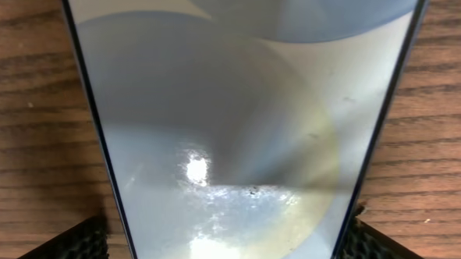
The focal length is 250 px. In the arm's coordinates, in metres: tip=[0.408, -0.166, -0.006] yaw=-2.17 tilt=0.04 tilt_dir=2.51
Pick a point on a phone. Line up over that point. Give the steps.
Phone: at (239, 86)
Where the gripper would land: (209, 229)
Gap right in the picture: about 0.008 m
Gap up in the picture: about 0.056 m
Picture right, in the arm's axes = (cos(yaw), sin(yaw)) = (cos(-2.17), sin(-2.17)) = (-0.564, -0.826)
Picture up, in the arm's axes = (-sin(yaw), cos(yaw)) = (0.826, -0.564)
Move = gap right * picture right + gap up * picture up = 0.008 * (-0.564, -0.826) + 0.056 * (0.826, -0.564) = (0.042, -0.038) m
New position = tip + move = (0.408, -0.166) + (0.042, -0.038) = (0.450, -0.204) m
Distance to move = sqrt(0.042^2 + (-0.038)^2) = 0.057 m
Lined up already (within 0.02 m)? 0.057 >= 0.02, so no
